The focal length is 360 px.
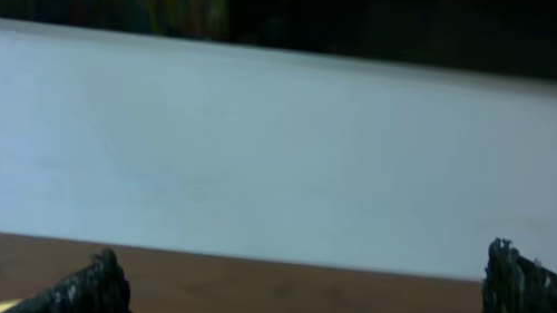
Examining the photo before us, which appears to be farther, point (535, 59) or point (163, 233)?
point (163, 233)

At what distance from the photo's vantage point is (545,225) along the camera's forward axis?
62.1cm

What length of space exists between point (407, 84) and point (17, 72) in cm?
66.2

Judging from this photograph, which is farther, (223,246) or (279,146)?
(223,246)

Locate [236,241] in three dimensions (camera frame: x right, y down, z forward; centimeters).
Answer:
(-7.6, 15.7, 67.4)

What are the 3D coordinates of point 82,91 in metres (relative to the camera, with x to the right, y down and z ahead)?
(-0.335, -0.111, 0.636)

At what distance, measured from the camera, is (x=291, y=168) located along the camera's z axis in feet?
2.088

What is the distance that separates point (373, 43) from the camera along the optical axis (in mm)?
581

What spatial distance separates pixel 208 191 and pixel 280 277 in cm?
19.8

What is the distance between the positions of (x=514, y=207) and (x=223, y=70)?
56.3 cm

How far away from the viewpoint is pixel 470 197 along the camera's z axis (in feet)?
2.040

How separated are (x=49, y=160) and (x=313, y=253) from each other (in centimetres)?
50.5

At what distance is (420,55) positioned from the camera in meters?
0.578

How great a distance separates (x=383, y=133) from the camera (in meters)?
0.610

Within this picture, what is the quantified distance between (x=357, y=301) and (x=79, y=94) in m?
0.583

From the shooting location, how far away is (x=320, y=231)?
658 millimetres

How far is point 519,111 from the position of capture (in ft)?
1.912

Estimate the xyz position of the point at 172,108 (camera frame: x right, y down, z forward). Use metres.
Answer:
(-0.181, -0.082, 0.631)

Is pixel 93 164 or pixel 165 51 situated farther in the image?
pixel 93 164

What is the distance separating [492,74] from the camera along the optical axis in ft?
1.883

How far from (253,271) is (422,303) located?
11.38 inches
